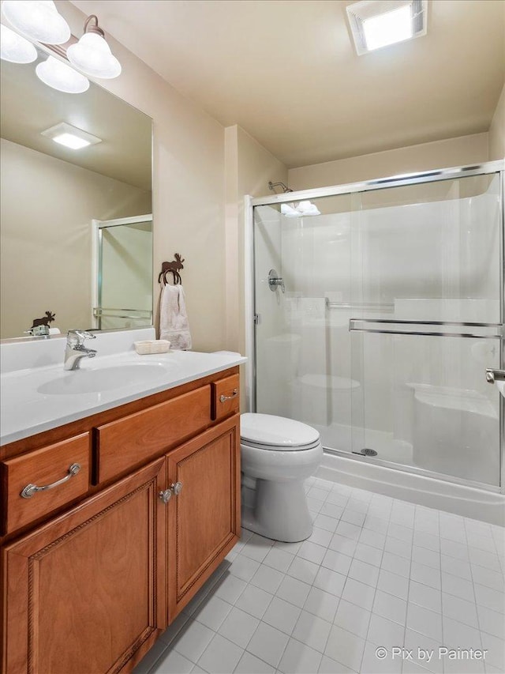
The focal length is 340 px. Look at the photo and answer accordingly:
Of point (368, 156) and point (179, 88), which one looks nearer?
point (179, 88)

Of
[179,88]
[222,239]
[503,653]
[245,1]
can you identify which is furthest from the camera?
[222,239]

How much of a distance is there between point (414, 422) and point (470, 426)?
304mm

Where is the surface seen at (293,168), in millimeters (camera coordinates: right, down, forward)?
(358, -1482, 3000)

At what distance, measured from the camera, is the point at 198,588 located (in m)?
1.18

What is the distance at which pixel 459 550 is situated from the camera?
1.55 m

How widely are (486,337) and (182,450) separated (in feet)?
5.72

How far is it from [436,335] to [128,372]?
177 centimetres

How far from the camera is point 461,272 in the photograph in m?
2.05

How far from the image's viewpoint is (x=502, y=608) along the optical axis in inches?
48.8

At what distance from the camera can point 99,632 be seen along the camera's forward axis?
83 centimetres

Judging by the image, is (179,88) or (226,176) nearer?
(179,88)

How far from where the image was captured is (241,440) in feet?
5.32

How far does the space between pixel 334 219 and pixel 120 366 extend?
1834 millimetres

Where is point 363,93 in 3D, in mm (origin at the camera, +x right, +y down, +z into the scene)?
(630, -1381, 1934)

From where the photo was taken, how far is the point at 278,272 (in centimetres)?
255

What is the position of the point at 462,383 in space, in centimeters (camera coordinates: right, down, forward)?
(126, 28, 204)

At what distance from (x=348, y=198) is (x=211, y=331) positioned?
1.26 metres

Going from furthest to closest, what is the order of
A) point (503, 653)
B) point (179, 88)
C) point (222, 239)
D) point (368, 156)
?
point (368, 156), point (222, 239), point (179, 88), point (503, 653)

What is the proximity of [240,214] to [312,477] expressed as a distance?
1.82 meters

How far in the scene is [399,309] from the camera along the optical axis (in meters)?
2.26

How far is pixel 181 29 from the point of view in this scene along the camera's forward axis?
4.83 feet

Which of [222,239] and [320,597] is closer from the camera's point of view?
[320,597]
